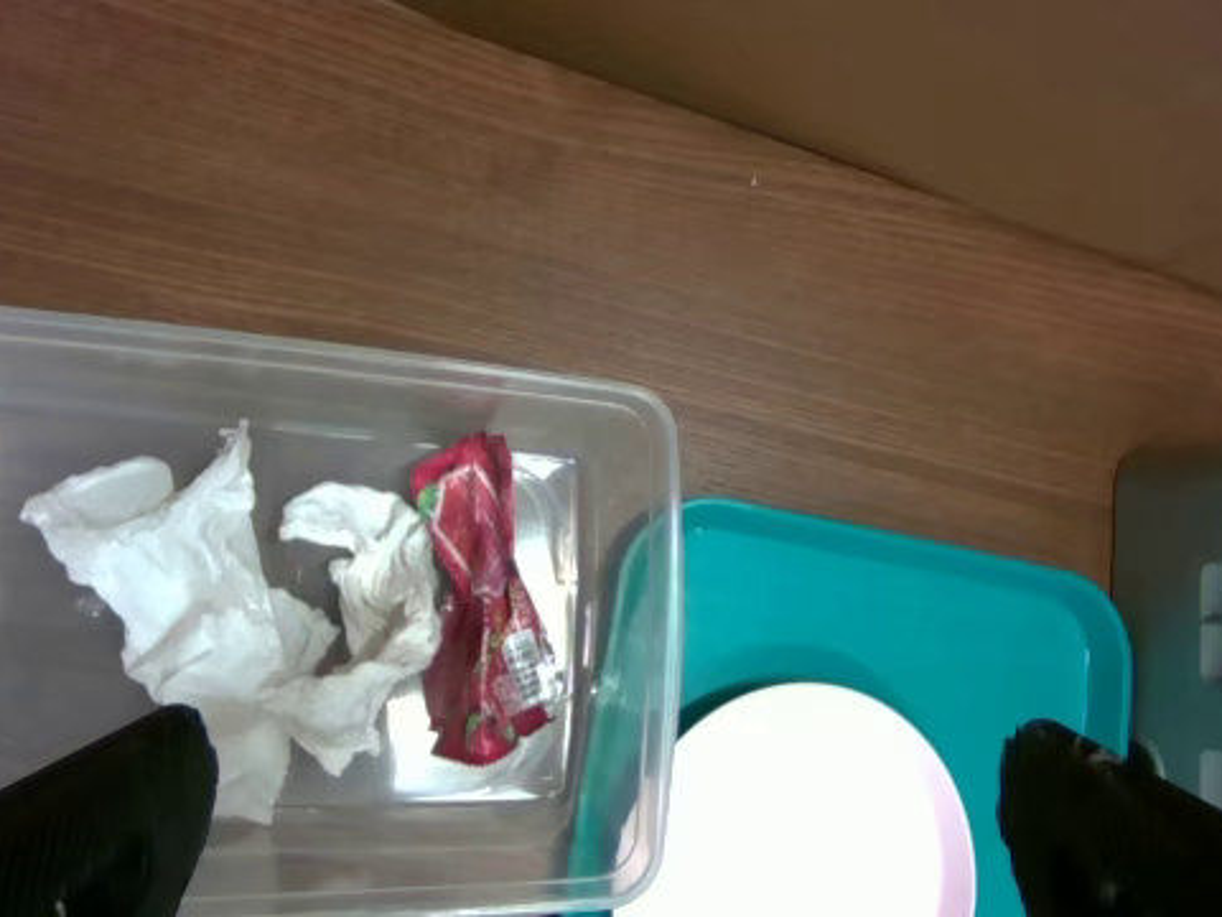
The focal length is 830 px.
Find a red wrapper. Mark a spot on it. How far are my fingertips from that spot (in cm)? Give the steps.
Where the fingertips would meet: at (605, 753), depth: about 9.5 cm
Red wrapper: at (487, 683), depth: about 34.2 cm
Forward = object depth - fingertip depth = 34.2 - 9.5 = 24.7 cm
Right of the fingertips: about -5.1 cm
Down from the fingertips: about 5.8 cm
Total distance = sqrt(forward^2 + right^2 + down^2) = sqrt(24.7^2 + (-5.1)^2 + 5.8^2) = 25.9 cm
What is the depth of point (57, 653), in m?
0.335
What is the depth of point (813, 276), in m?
0.467
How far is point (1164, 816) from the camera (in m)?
0.070
